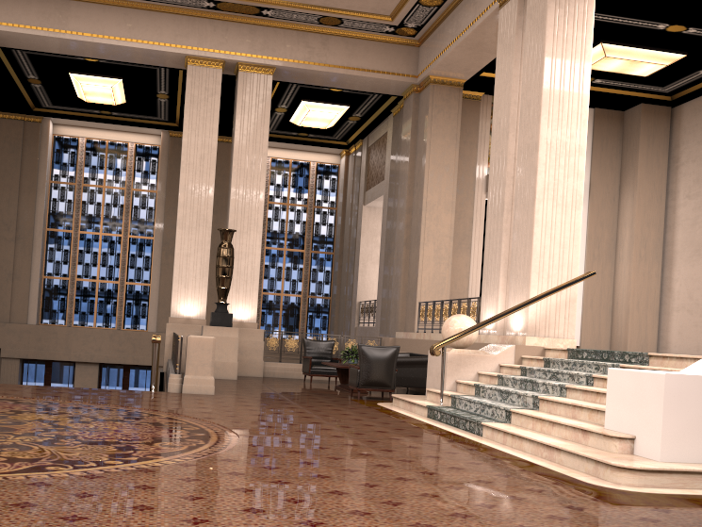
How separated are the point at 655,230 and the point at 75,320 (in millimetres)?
15290

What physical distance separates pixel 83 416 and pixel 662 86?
14240 millimetres

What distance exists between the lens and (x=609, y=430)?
270 inches

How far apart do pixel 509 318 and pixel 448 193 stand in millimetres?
5793

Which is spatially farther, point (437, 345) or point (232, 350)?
point (232, 350)

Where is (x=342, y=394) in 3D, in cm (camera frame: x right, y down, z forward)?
(-14, 210, 1317)

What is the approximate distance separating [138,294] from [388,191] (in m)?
8.26

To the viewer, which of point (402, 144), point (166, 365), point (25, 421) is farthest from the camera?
point (402, 144)

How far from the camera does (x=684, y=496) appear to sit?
5616 millimetres

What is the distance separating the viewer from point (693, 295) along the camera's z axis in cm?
1719

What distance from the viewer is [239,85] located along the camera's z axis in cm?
1716

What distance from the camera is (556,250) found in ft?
37.5

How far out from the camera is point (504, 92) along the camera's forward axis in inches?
506

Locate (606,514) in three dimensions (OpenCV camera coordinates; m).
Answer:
(1.49, 1.46, 4.79)

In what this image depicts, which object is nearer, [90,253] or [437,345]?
[437,345]

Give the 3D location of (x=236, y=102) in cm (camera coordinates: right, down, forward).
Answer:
(-233, -327, 1713)

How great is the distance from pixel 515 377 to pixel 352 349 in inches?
189

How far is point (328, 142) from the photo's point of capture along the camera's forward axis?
24.2m

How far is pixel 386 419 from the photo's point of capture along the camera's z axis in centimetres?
962

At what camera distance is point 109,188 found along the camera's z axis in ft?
77.3

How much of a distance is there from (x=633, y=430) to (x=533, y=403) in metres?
2.13

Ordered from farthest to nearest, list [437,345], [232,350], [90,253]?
[90,253] > [232,350] > [437,345]

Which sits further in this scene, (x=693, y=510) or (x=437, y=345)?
(x=437, y=345)
